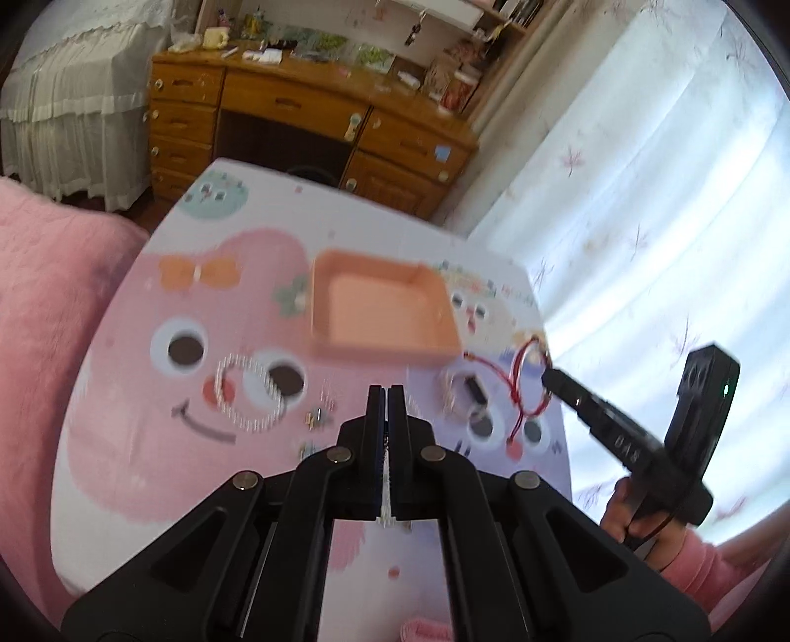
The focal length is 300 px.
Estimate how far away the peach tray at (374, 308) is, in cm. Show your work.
Actual size ≈ 17.9 cm
Edge pixels: (310, 302), (452, 313)
Apparent size = √((452 - 310)² + (313 - 302)²) = 142 px
Depth = focal length · actual size / apparent size = 300 · 17.9 / 142 = 37.8 cm
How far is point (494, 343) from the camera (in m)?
0.45
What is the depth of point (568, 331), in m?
0.47
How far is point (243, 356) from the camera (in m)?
0.29
